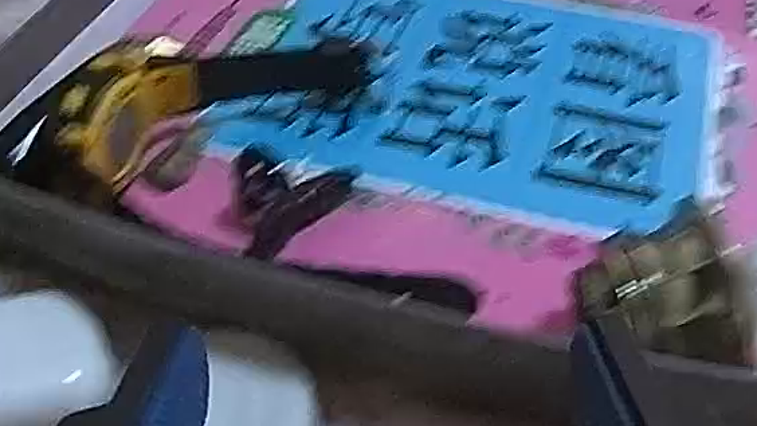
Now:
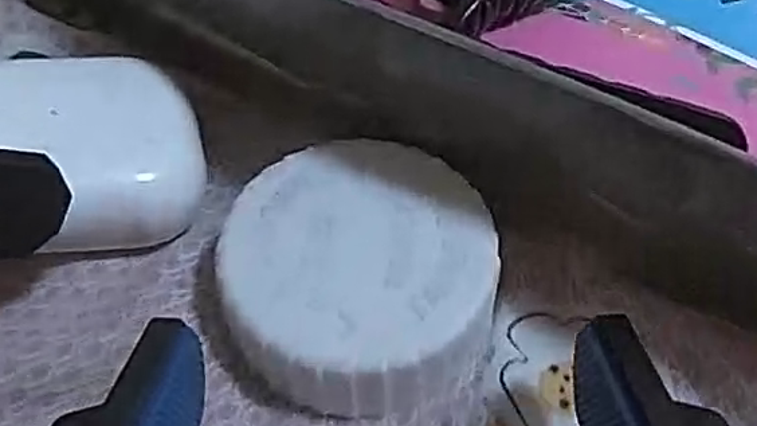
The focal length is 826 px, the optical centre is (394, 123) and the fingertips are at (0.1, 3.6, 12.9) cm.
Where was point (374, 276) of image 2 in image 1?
[226, 423]
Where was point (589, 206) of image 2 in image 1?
[377, 356]
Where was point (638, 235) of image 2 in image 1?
[419, 370]
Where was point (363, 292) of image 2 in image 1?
out of view
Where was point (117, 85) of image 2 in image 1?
[42, 312]
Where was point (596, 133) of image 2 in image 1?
[364, 316]
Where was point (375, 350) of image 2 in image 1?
out of view
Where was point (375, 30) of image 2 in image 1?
[200, 266]
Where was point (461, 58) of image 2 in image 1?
[258, 281]
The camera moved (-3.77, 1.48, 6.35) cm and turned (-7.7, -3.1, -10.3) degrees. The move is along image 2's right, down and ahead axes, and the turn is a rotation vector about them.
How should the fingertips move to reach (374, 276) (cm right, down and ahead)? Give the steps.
In image 1: (226, 423)
Lens distortion: too large to triangulate
Estimated depth ≈ 13.7 cm
Right of the camera = (x − centre x) × depth / focal length = (374 − 394) × 13.7 / 826 = -0.3 cm
Down from the camera = (y − centre y) × depth / focal length = (276 − 123) × 13.7 / 826 = 2.5 cm
Offset = (right, down, depth) − fingertips = (-0.3, 2.5, 13.7) − (0.1, 3.6, 12.9) = (-0.4, -1.1, 0.8) cm
Would closing now pinch that exact spot? maybe
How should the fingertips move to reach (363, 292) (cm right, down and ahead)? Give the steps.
In image 1: out of view, so can't triangulate
Estimated depth ≈ 13.6 cm
Right of the camera = (x − centre x) × depth / focal length = (363 − 394) × 13.6 / 826 = -0.5 cm
Down from the camera = (y − centre y) × depth / focal length = (292 − 123) × 13.6 / 826 = 2.8 cm
Offset = (right, down, depth) − fingertips = (-0.5, 2.8, 13.6) − (0.1, 3.6, 12.9) = (-0.6, -0.8, 0.7) cm
Would closing now pinch that exact spot? maybe
